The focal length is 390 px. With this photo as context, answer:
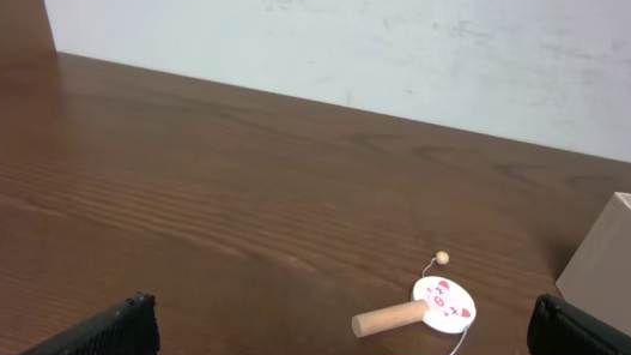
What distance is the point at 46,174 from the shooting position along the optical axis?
0.393 m

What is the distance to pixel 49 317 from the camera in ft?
0.872

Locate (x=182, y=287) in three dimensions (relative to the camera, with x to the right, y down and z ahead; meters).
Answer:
(-0.099, 0.082, 0.297)

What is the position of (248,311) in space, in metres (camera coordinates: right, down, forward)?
(-0.048, 0.097, 0.285)

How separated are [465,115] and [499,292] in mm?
323

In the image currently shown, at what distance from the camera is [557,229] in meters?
0.405

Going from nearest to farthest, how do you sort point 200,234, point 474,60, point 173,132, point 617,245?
point 617,245 → point 200,234 → point 173,132 → point 474,60

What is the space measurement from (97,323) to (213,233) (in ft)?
0.897

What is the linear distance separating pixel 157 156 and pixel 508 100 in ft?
1.561

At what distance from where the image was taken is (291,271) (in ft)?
1.051

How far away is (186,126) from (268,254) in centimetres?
24.9

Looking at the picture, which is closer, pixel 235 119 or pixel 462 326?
pixel 462 326

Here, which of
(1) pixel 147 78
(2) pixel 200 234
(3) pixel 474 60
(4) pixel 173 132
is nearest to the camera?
(2) pixel 200 234

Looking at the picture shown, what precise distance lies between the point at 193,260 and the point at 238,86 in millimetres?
381

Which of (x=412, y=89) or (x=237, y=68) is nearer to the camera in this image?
(x=412, y=89)

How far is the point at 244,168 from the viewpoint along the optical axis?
1.442 feet

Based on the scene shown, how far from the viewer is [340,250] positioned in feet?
1.135

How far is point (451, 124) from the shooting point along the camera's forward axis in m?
0.586

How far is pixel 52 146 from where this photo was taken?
43.5cm

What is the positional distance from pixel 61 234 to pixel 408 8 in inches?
18.50

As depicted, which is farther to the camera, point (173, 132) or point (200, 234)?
point (173, 132)

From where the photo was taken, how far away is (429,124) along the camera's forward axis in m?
0.596

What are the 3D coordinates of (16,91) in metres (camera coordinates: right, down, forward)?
(-0.396, -0.113, 0.534)
